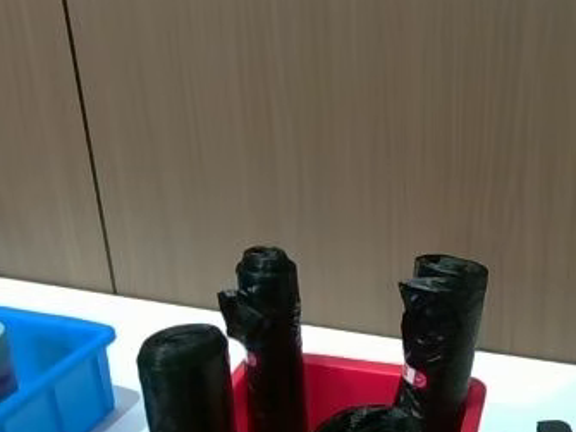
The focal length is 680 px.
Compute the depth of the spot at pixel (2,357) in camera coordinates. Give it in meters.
0.538 m
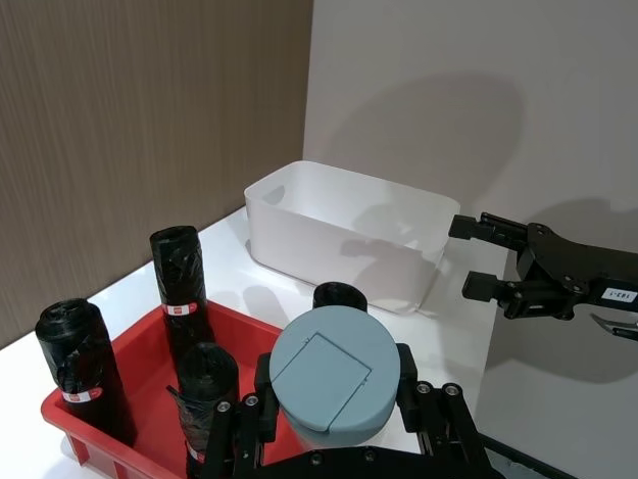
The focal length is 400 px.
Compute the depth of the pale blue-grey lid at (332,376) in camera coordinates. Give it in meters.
0.159 m
